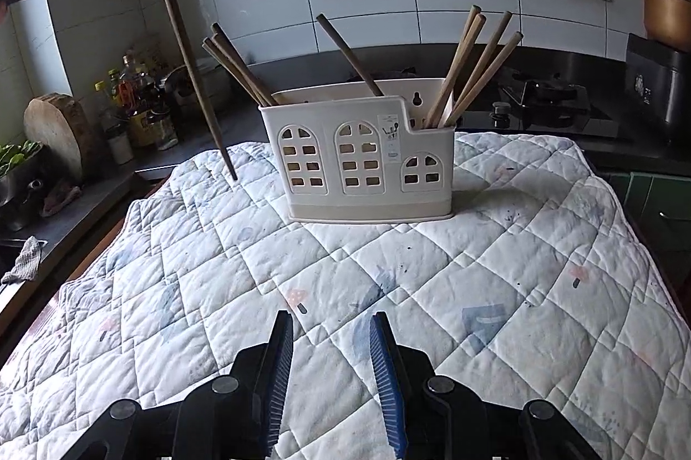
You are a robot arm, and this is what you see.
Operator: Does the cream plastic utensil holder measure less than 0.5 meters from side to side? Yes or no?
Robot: yes
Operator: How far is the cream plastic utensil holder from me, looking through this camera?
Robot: 0.33 meters
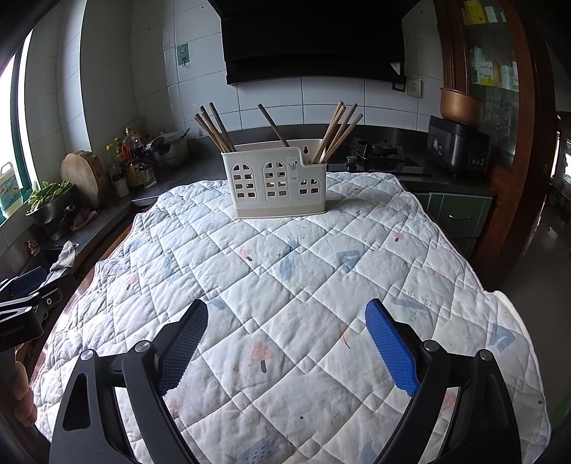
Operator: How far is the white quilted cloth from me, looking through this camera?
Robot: 0.19 meters
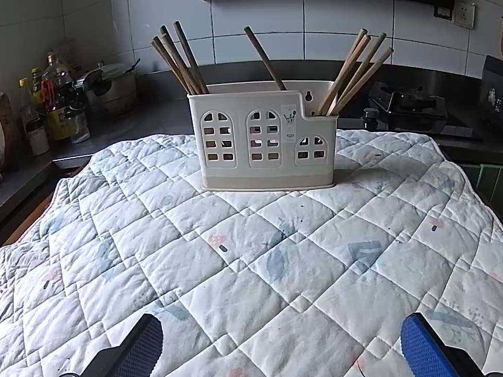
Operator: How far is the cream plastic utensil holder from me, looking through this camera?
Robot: 0.39 meters
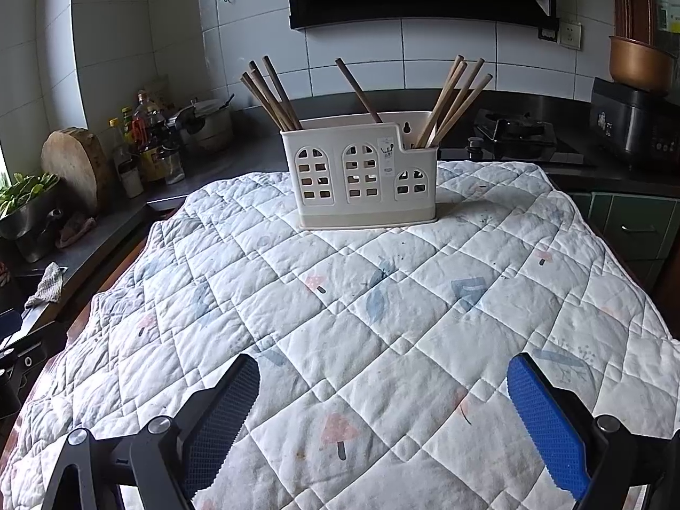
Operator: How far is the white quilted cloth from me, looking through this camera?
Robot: 0.19 meters
